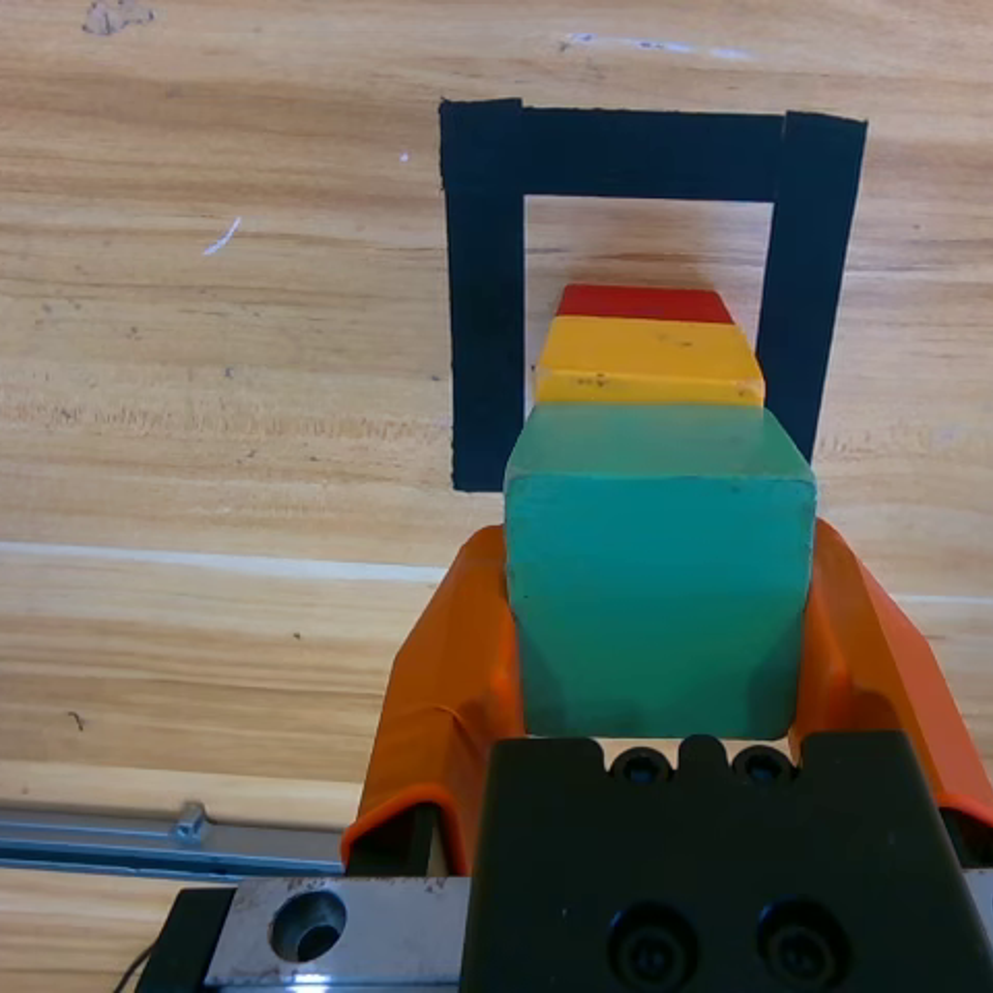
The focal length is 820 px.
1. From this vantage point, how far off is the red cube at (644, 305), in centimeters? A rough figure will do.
19 cm
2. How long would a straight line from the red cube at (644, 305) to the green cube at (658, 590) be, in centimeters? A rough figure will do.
10 cm
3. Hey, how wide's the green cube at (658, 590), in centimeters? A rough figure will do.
4 cm
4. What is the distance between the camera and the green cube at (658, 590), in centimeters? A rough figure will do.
11 cm
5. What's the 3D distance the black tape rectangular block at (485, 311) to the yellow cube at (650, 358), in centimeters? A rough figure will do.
8 cm
